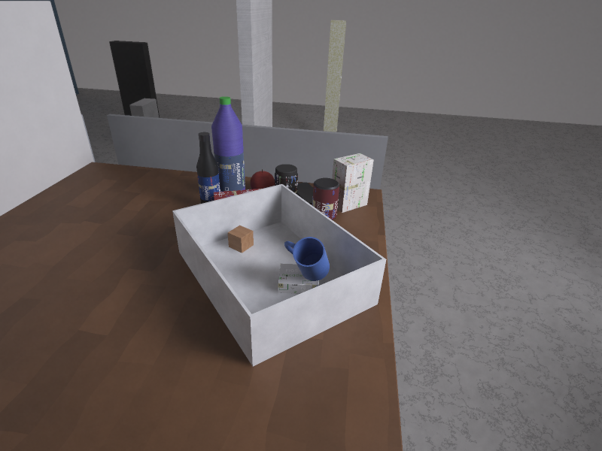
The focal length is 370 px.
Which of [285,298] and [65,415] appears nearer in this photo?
[65,415]

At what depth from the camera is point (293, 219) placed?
1.009 m

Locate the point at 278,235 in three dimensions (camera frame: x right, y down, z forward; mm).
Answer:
(-60, 28, 1011)

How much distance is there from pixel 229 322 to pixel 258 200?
37.9cm

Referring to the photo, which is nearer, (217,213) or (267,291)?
(267,291)

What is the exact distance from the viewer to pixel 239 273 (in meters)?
0.869

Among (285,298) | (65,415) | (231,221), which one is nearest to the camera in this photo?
(65,415)

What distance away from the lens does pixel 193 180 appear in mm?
1300

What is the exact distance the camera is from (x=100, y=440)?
21.25 inches

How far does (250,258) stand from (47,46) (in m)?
0.942

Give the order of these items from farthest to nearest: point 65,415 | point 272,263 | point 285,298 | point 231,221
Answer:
point 231,221 > point 272,263 > point 285,298 > point 65,415

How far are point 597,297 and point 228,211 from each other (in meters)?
2.059

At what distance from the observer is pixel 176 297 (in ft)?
2.617

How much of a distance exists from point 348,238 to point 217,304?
31.1 cm

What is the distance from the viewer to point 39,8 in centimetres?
110.7

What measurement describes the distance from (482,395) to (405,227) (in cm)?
123.7

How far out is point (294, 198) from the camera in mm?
971

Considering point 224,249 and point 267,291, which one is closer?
point 267,291

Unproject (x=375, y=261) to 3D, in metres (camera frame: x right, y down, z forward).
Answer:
(0.147, 0.072, 0.730)

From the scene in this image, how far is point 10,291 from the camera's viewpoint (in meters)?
0.796

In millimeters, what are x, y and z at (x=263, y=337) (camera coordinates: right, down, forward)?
(-64, 192, 636)

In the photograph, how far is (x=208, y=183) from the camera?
1.059 m

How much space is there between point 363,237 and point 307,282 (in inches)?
11.18
